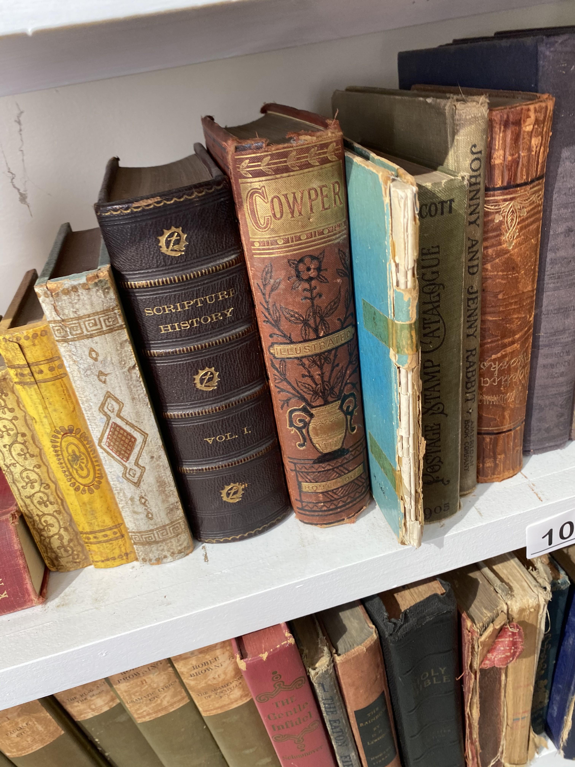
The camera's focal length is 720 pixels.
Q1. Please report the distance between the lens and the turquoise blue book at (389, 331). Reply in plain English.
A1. Roughly 30.8 cm from the viewpoint.

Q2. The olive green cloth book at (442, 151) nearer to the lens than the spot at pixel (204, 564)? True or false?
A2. True

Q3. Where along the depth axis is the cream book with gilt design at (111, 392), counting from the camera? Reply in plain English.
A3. 33.1 cm from the camera.

